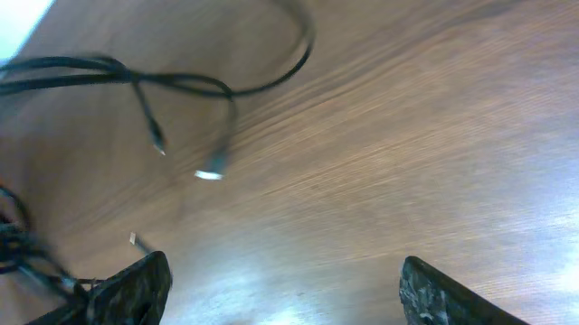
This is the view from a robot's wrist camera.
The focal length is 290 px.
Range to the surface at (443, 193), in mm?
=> 286 millimeters.
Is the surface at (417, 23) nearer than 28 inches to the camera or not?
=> Yes.
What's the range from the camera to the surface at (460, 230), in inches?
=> 11.1 inches.
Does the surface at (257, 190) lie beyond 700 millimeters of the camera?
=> No.
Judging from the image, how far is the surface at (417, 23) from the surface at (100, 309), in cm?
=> 32.1 centimeters.
